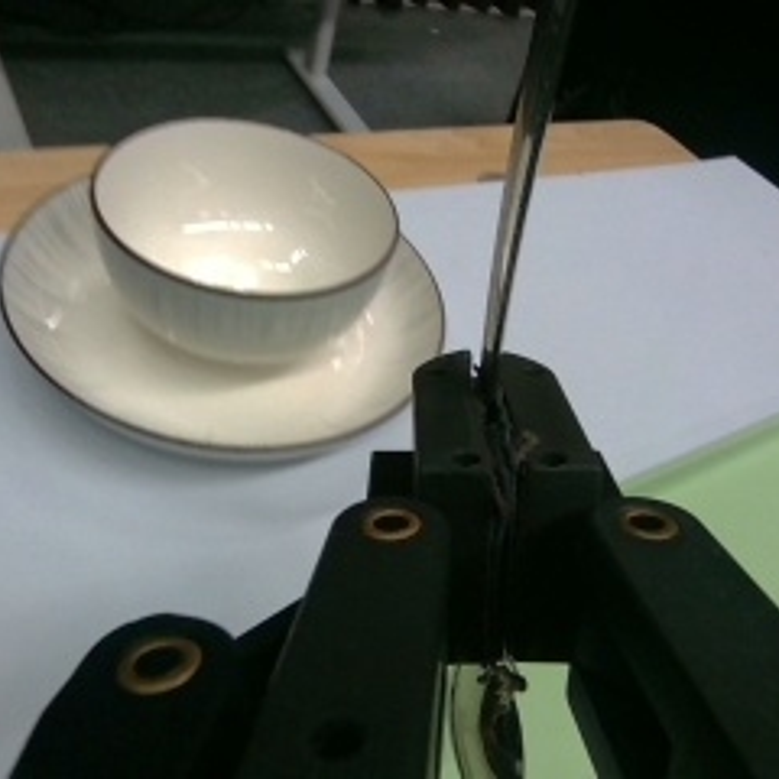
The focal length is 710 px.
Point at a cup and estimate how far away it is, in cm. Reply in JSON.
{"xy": [248, 219], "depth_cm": 31.0}
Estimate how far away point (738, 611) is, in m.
0.061
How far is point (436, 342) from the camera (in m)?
0.308
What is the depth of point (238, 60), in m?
1.802
